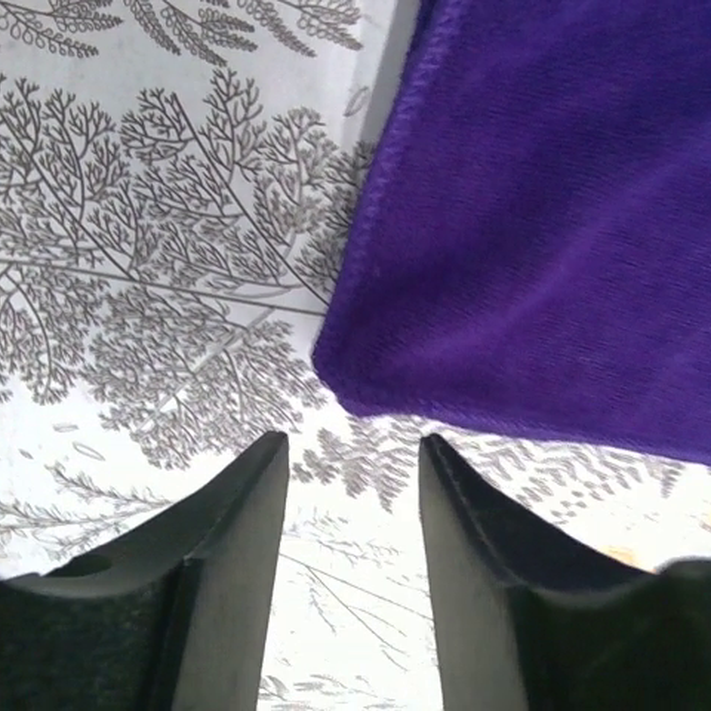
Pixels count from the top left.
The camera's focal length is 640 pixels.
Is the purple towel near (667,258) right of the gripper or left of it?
The purple towel near (667,258) is positioned to the gripper's right.
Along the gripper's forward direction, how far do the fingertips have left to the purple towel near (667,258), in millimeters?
In the pointing direction, the distance still to close between the jaws and the purple towel near (667,258) is 52 mm.
